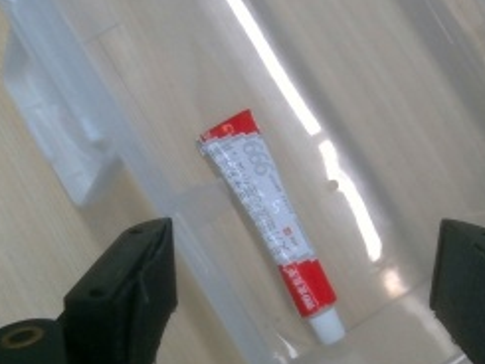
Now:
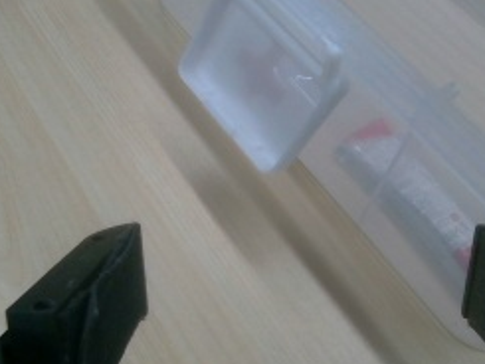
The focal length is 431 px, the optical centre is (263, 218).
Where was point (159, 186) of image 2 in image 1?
[25, 166]
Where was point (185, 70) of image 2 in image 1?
[8, 79]
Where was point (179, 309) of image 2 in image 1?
[38, 286]
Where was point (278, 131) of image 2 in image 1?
[85, 169]
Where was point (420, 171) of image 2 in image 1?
[270, 177]
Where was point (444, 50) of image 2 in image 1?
[343, 21]
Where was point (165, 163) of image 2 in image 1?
[31, 140]
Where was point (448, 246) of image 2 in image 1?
[273, 261]
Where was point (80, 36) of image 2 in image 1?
out of view
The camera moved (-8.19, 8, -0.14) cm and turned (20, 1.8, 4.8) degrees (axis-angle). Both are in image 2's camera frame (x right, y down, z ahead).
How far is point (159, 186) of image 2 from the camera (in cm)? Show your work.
Match in image 1: (25, 166)
Lens distortion: small
Corrected for the turn = (25, 166) rotated by (-20, -1.8, -4.8) degrees = (3, 341)
Parallax in x = 3 - 159 = -156 px
Pixels from centre = 3 - 263 = -260 px
Depth = (focal length * move right - pixels from centre * move ahead) / parallax = (431 * (-8.19) - (-260) * (-0.14)) / (-156) = (-3529.89 - 36.4) / (-156) = -3566.29 / (-156) = 22.9 cm
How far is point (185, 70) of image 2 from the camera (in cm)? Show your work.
Match in image 1: (8, 79)
Lens distortion: small
Corrected for the turn = (8, 79) rotated by (-20, -1.8, -4.8) degrees = (-4, 254)
Parallax in x = -4 - 185 = -189 px
Pixels from centre = -4 - 263 = -267 px
Depth = (focal length * move right - pixels from centre * move ahead) / parallax = (431 * (-8.19) - (-267) * (-0.14)) / (-189) = (-3529.89 - 37.38) / (-189) = -3567.27 / (-189) = 18.9 cm
